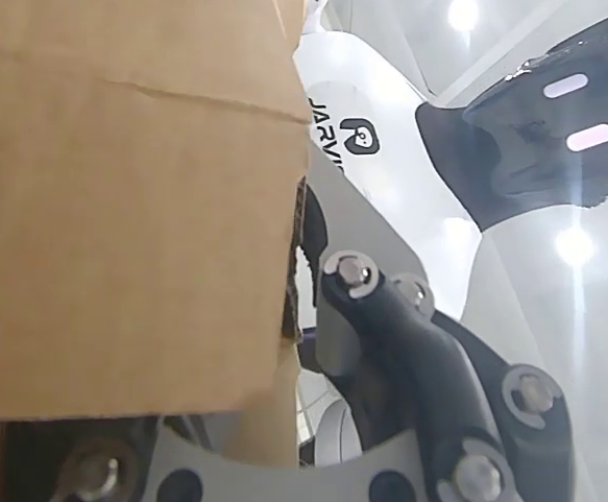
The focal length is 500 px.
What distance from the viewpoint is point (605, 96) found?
1.358 feet

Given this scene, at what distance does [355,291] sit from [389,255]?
0.042 feet

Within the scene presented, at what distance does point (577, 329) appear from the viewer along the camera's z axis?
4.682 meters

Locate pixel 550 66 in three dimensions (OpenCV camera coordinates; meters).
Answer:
(0.232, -0.170, 0.444)

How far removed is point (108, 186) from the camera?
0.184 ft

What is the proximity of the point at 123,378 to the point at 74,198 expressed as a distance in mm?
21

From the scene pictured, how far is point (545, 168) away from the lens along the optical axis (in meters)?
0.456

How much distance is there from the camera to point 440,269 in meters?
0.419

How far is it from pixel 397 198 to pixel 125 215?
34.4cm

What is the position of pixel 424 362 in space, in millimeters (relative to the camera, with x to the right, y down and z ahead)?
(18, 16, 80)

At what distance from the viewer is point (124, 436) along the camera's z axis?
0.217 feet

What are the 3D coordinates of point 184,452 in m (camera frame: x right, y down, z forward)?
(-0.015, 0.025, 0.067)

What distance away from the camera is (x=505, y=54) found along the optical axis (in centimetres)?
439.2

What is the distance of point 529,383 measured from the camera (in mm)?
81

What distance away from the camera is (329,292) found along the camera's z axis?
0.092 metres
